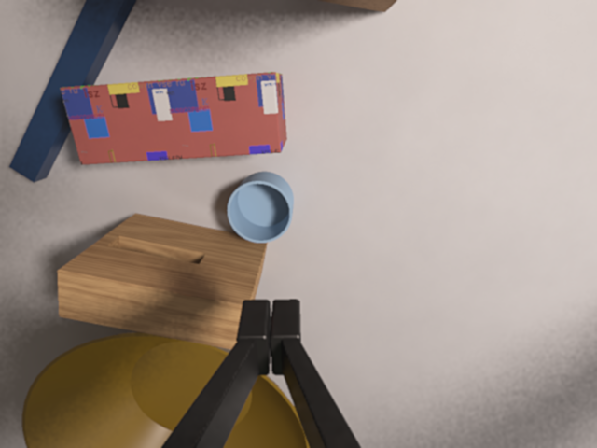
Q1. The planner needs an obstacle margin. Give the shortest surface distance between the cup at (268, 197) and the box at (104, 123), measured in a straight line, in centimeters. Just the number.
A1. 2.5

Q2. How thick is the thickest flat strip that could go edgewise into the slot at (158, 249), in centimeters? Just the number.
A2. 1.9

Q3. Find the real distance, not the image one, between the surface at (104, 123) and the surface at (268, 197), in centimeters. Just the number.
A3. 13.1

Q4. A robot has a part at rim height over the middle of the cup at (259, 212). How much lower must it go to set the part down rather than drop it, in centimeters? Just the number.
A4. 3.0

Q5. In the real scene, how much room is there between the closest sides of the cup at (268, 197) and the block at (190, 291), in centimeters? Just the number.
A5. 1.1

